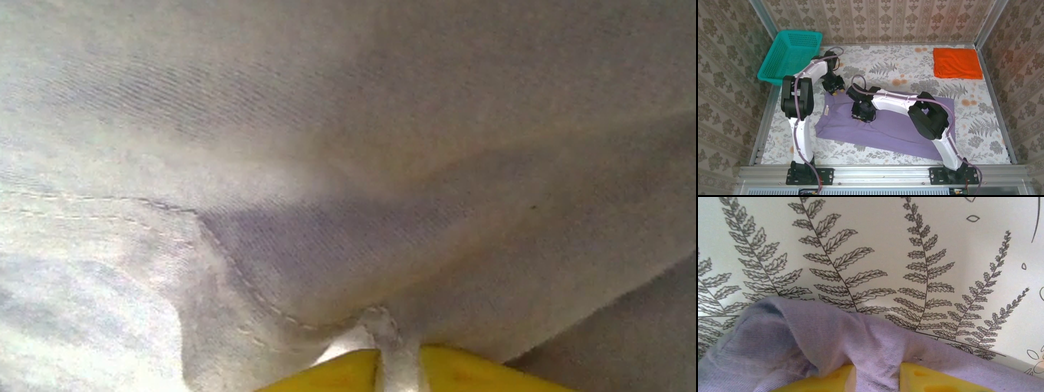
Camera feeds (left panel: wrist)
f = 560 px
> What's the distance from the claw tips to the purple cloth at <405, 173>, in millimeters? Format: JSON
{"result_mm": 36}
